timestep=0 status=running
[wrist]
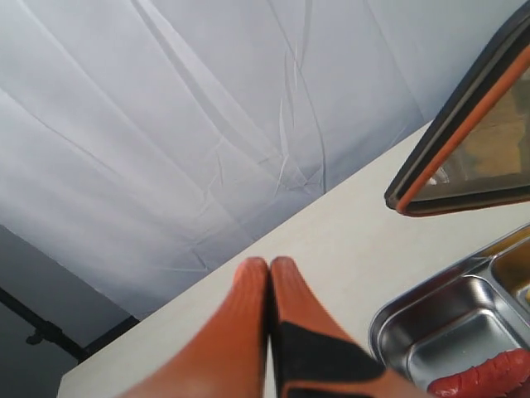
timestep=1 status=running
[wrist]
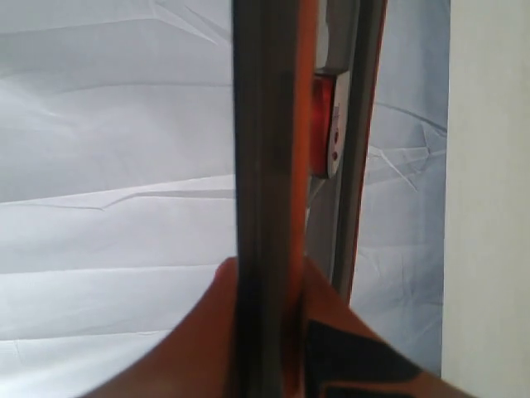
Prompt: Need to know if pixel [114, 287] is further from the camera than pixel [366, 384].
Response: Yes.

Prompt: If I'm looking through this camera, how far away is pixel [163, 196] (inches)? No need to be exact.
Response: Approximately 25 inches.

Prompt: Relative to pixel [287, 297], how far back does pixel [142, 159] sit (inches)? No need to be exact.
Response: Approximately 22 inches.

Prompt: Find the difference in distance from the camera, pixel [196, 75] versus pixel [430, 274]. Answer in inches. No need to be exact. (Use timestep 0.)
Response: Approximately 6 inches.

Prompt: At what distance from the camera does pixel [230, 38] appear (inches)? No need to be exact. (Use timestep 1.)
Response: Approximately 24 inches.

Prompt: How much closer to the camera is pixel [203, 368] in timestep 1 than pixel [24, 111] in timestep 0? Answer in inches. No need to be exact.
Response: 22 inches.

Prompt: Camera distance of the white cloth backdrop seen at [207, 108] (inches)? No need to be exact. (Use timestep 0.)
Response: Approximately 27 inches.

